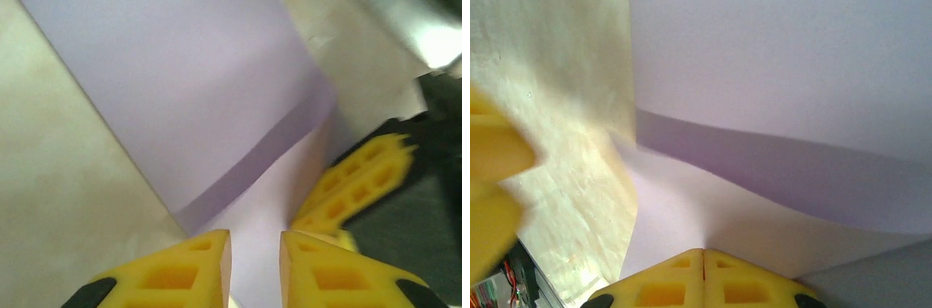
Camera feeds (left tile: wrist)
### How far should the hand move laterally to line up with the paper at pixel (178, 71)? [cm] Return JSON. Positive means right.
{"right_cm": -3.1}

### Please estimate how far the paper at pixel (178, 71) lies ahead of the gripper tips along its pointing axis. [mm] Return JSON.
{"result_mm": 55}

